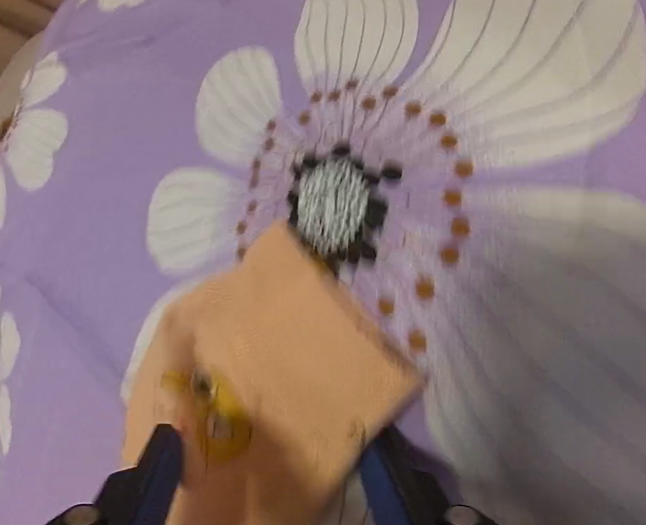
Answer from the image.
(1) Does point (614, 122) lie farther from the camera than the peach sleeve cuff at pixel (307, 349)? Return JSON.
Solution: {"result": false}
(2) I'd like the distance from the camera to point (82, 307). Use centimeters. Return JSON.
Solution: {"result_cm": 24.0}
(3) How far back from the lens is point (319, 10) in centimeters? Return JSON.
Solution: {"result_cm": 18.8}
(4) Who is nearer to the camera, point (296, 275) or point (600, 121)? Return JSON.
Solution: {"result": "point (600, 121)"}
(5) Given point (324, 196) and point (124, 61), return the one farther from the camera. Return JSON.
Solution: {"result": "point (124, 61)"}
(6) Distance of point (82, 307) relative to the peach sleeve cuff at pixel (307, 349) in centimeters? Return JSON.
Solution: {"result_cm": 18.6}
